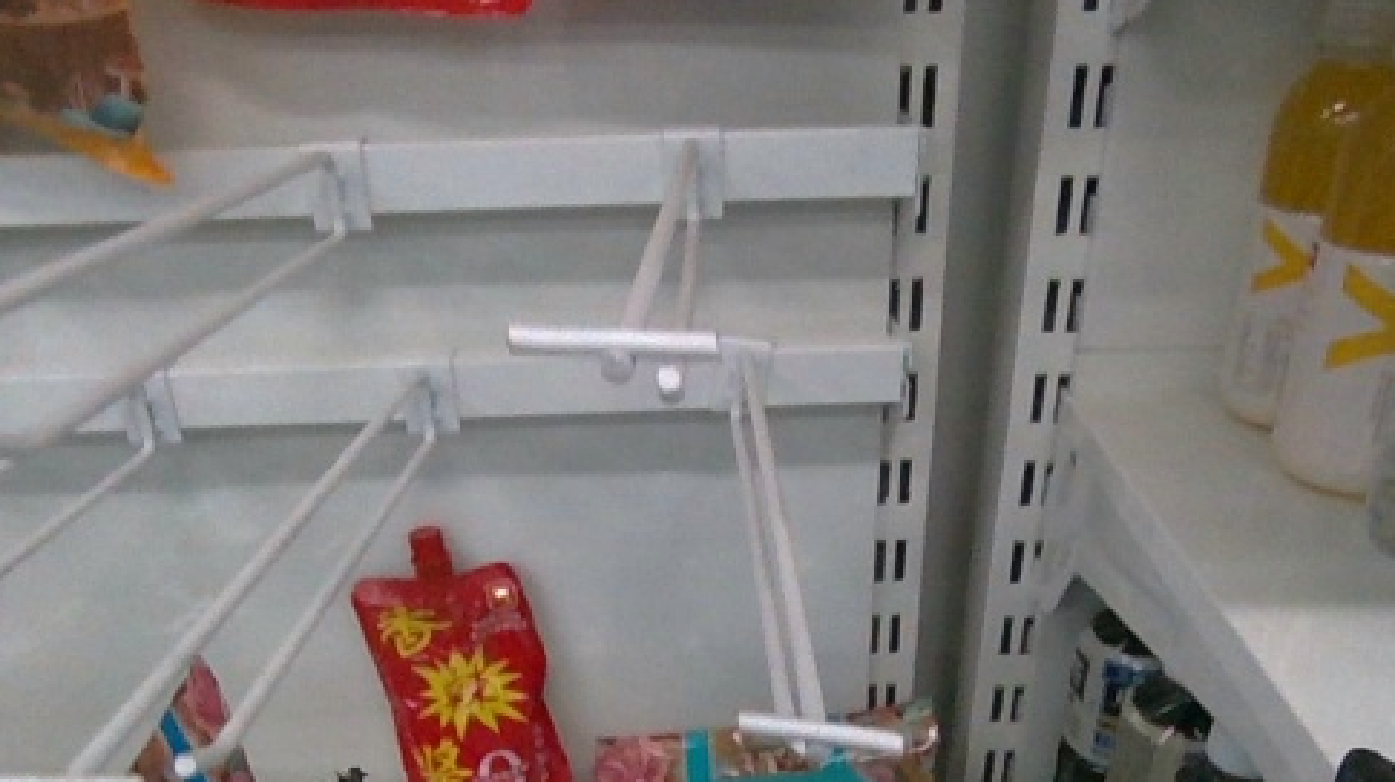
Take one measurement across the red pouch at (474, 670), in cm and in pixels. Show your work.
Physical size ≈ 8.9 cm
Endpoints: (388, 698), (542, 649)
Apparent size = √((542 − 388)² + (698 − 649)²) = 162 px
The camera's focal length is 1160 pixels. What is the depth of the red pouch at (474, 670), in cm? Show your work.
Distance = focal length × physical size / apparent size = 1160 × 8.9 / 162 = 63.7 cm
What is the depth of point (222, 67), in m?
0.480
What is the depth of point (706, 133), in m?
0.491
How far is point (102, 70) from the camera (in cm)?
43.2
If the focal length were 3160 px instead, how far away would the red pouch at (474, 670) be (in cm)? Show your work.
Distance = focal length × physical size / apparent size = 3160 × 8.9 / 162 = 173.6 cm
